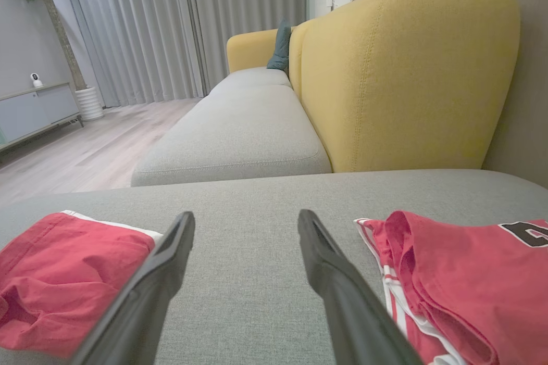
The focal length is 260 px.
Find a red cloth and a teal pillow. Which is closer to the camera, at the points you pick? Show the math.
Red cloth: pixel (55, 277), depth ~ 24.3 cm
Teal pillow: pixel (277, 63), depth ~ 220.0 cm
Comparison: 24.3 < 220.0
Answer: red cloth
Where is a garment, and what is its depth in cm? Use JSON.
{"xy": [477, 279], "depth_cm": 20.9}
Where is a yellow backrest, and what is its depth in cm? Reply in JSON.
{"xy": [405, 66], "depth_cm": 46.0}
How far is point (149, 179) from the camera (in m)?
0.691
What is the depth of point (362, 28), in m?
0.483
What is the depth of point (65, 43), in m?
2.868
